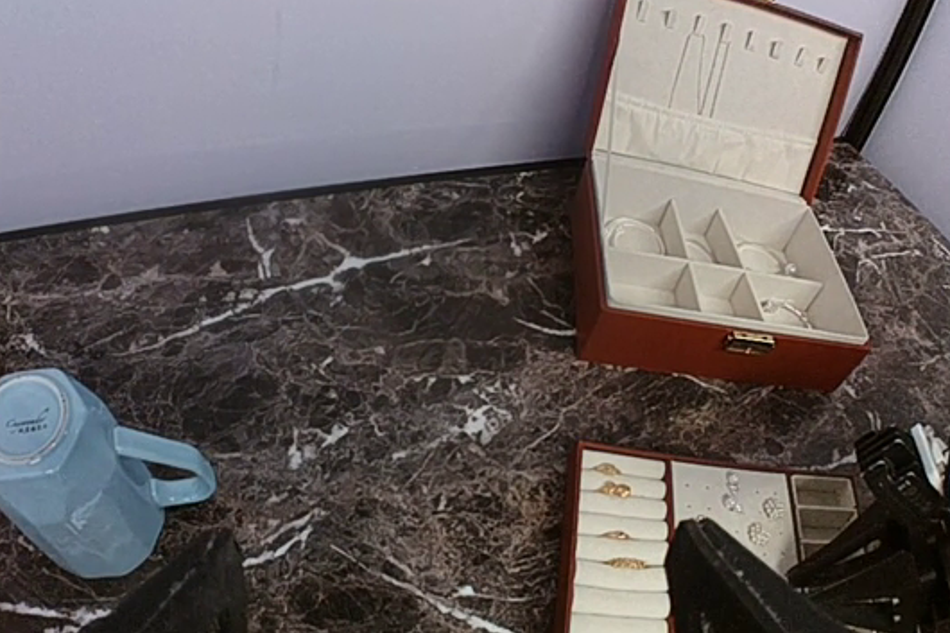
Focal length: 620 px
With a forward move of 0.13 meters, do the fingertips end up beyond where they'd be level with the blue cup? Return a boolean. True
Is the blue cup farther left than the robot hand? Return a boolean. True
Horizontally in the photo, is the path from the blue cup to the red-brown box @ column 703, row 334 to the right or to the left? right
Given the blue cup, is the red-brown box @ column 703, row 334 down or up from it in the picture? up
Is the red-brown box @ column 703, row 334 a place that the blue cup reaches by moving closer to the camera or farther from the camera? farther
